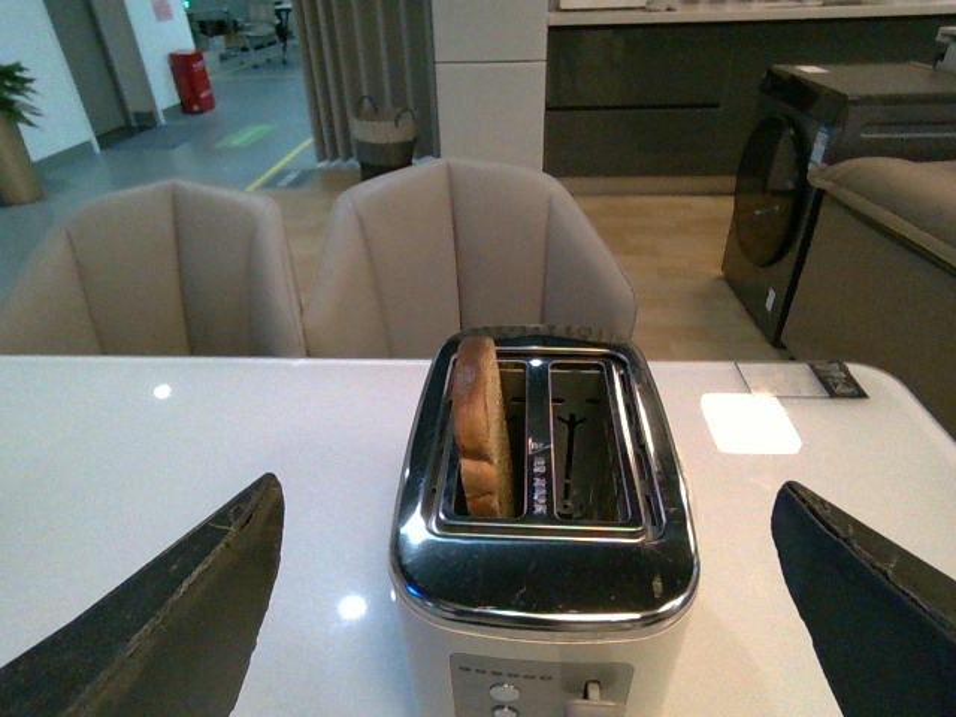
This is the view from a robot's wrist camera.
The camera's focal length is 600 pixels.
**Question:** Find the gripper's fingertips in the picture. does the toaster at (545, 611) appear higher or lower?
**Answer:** The toaster at (545, 611) is lower in the picture.

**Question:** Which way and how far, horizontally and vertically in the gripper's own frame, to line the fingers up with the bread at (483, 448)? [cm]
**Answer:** To center the bread at (483, 448) on the tool axis, the gripper moves 0.6 cm to the left and 12.4 cm down.

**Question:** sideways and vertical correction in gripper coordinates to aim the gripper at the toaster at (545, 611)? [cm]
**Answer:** Move the gripper 2.1 cm to the right and 15.2 cm down.

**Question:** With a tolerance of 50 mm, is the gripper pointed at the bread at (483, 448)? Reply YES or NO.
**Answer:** NO

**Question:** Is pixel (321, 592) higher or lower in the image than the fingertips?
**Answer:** In the image, pixel (321, 592) appears lower than the fingertips.

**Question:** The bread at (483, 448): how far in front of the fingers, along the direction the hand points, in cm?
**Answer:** 17.2 cm ahead.

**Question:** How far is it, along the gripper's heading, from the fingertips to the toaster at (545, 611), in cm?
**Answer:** 9.4 cm ahead.

